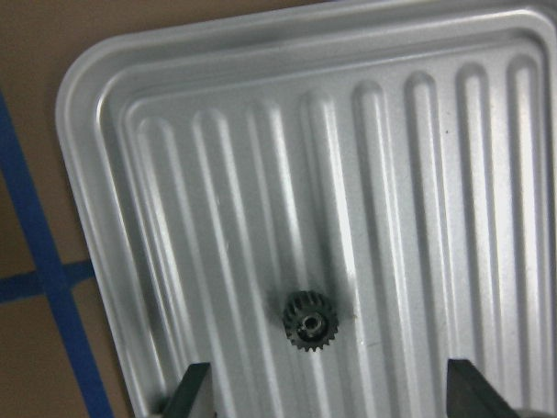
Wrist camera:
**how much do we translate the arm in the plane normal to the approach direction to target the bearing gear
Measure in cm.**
0.6 cm to the left / 1.5 cm up

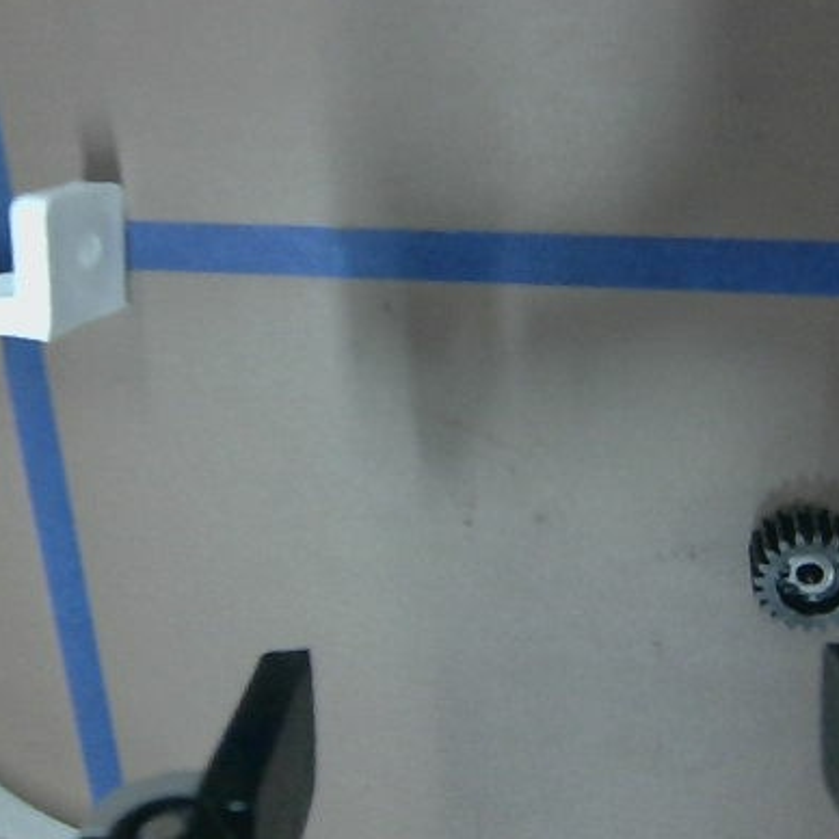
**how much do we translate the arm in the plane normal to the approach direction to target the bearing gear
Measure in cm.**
4.8 cm to the right / 0.8 cm up

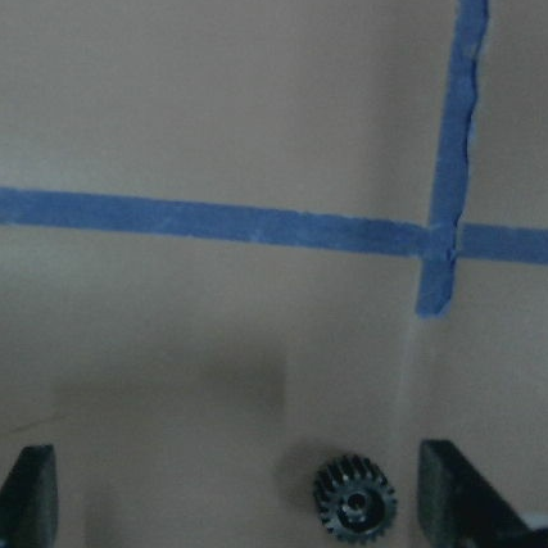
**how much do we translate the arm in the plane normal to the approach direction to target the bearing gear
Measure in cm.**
3.6 cm to the right / 1.8 cm down

